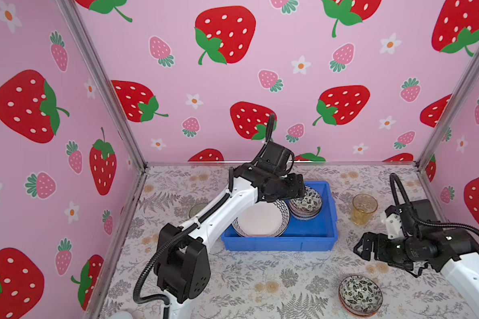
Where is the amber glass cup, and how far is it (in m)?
(360, 211), 0.991 m
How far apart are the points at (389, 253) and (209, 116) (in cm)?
78.5
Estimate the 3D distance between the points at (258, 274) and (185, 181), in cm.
49.6
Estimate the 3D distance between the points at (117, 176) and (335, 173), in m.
0.85
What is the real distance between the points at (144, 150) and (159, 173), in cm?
11.4
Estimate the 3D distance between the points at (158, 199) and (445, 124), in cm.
111.2
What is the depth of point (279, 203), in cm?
105.8
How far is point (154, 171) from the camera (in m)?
1.22
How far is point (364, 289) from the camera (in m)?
0.87
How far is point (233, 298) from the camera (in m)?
0.89
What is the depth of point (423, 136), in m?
1.18
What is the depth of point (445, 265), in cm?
52.3
